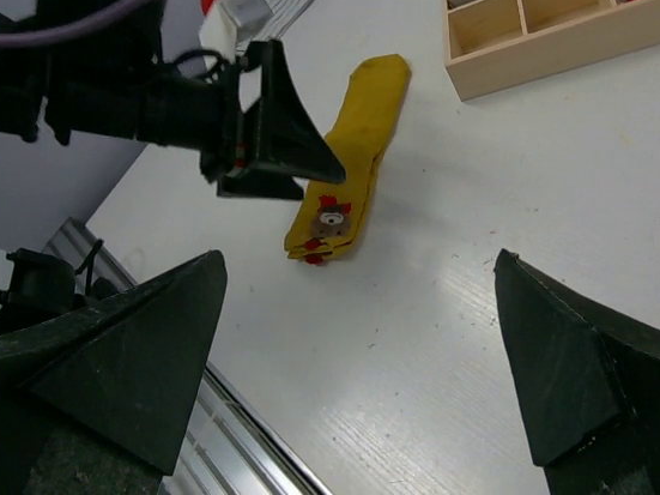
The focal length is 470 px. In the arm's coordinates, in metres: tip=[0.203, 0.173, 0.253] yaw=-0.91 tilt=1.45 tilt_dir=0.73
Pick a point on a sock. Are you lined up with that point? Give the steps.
Sock: at (326, 228)
Going straight down, the gripper lands at: (532, 395)
Offset right in the picture: about -0.179 m
Offset up in the picture: about 0.175 m
Picture right, in the arm's axes = (cos(yaw), sin(yaw)) = (cos(-0.91), sin(-0.91)) = (0.614, -0.790)
Picture up, in the arm's axes = (-sin(yaw), cos(yaw)) = (0.790, 0.614)
Move = offset right * picture right + offset up * picture up = -0.179 * (0.614, -0.790) + 0.175 * (0.790, 0.614) = (0.028, 0.249) m
New position = tip + move = (0.203, 0.173) + (0.028, 0.249) = (0.231, 0.422) m
Length of the move = sqrt(0.028^2 + 0.249^2) = 0.251 m
Lined up (within 0.02 m)? 0.251 >= 0.02, so no
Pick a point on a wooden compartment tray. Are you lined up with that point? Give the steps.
Wooden compartment tray: at (510, 48)
Going straight down, the gripper lands at: (532, 395)
Offset right in the picture: about 0.040 m, ignoring height (the point only appears left of the landing spot because of the viewpoint)
Offset up in the picture: about 0.292 m
Picture right, in the arm's axes = (cos(yaw), sin(yaw)) = (cos(-0.91), sin(-0.91)) = (0.614, -0.790)
Picture up, in the arm's axes = (-sin(yaw), cos(yaw)) = (0.790, 0.614)
Move = offset right * picture right + offset up * picture up = 0.040 * (0.614, -0.790) + 0.292 * (0.790, 0.614) = (0.255, 0.148) m
New position = tip + move = (0.203, 0.173) + (0.255, 0.148) = (0.458, 0.321) m
Length of the move = sqrt(0.255^2 + 0.148^2) = 0.295 m
Lined up (within 0.02 m)? 0.295 >= 0.02, so no
